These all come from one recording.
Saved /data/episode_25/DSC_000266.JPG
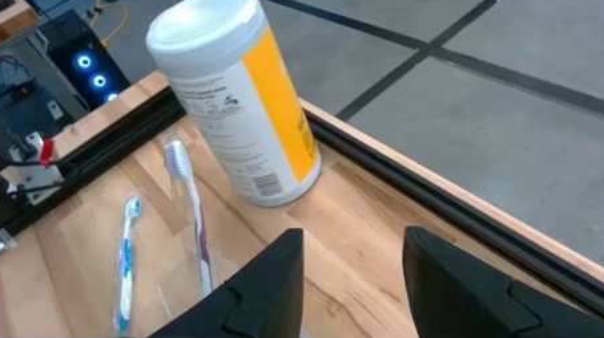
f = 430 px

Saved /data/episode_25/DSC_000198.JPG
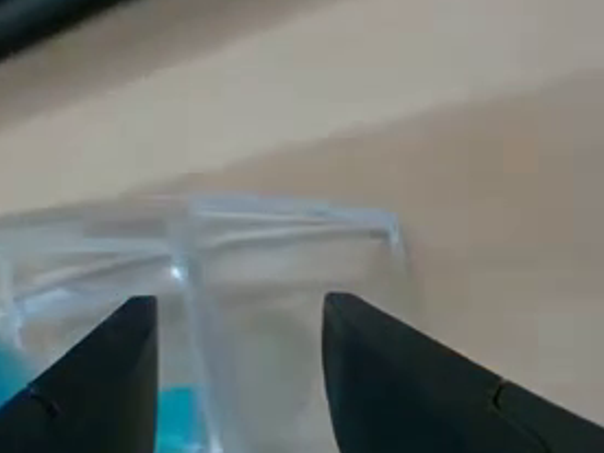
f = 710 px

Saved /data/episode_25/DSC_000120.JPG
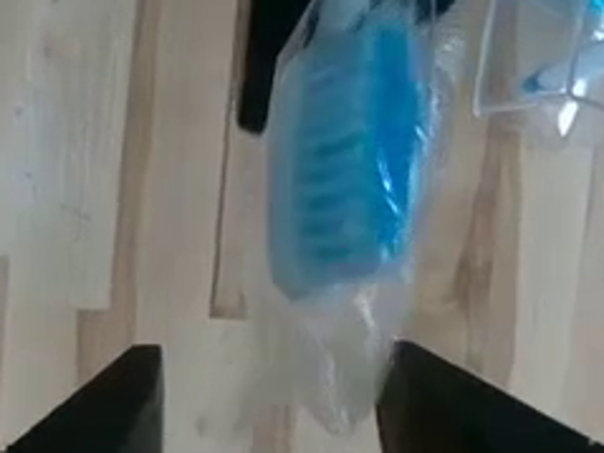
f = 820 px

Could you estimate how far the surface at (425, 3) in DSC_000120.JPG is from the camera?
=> 94 millimetres.
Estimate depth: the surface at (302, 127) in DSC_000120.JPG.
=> 91 millimetres.
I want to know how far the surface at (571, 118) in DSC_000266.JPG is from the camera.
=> 1498 millimetres.
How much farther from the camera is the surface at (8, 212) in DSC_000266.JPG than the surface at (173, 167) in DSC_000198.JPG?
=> 404 millimetres.
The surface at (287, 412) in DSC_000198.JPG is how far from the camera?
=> 175 millimetres.
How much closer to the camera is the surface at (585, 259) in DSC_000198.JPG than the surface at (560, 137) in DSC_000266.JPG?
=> 1314 millimetres.
